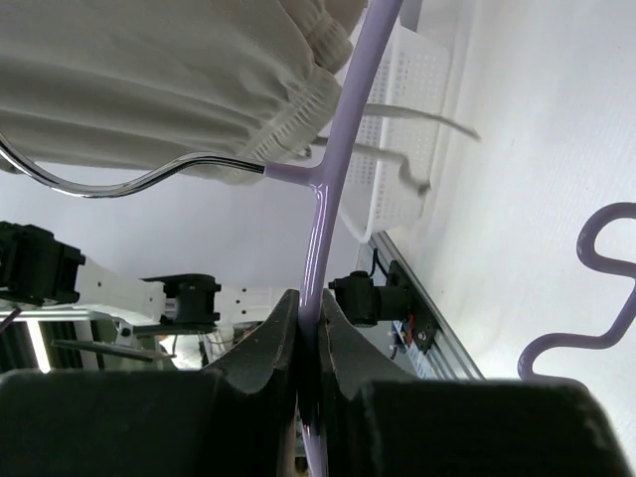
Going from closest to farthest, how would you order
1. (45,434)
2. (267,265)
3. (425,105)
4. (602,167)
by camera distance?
(45,434) → (602,167) → (425,105) → (267,265)

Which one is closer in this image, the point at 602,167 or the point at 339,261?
the point at 602,167

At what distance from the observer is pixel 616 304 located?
31.8 cm

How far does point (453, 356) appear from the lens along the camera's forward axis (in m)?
0.56

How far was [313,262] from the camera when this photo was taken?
0.337 ft

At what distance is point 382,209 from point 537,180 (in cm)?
24.5

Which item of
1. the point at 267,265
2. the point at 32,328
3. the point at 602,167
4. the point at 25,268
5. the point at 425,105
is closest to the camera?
the point at 602,167

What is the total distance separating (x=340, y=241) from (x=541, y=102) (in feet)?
2.08

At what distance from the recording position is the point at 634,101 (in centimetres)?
30.5

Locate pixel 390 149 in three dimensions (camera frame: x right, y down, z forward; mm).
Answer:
(107, -137, 579)

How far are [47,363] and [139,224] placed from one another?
3325mm

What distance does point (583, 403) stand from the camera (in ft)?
0.12

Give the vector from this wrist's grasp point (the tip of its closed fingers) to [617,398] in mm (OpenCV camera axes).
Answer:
(250, 109, 168)

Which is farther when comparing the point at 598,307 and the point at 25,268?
the point at 25,268

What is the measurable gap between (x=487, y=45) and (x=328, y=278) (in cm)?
67.3

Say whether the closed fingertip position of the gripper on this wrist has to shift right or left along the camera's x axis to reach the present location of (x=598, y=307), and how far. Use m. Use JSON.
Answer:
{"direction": "right", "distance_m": 0.248}

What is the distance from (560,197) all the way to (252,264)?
73.0 cm

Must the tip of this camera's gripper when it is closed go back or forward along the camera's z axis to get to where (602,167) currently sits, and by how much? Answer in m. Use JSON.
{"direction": "forward", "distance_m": 0.182}

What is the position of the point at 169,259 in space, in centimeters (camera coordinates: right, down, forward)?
(-35.5, 4.3, 93.0)

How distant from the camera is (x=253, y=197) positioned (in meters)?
0.89

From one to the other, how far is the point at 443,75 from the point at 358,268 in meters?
0.55

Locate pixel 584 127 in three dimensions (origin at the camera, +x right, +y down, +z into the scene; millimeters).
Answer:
(242, -103, 348)

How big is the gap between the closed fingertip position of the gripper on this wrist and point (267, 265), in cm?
84.8

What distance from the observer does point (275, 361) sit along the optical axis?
0.08m

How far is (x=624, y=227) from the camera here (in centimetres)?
31.2

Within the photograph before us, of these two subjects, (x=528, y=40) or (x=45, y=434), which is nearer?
(x=45, y=434)

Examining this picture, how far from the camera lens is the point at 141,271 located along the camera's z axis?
3.057 feet
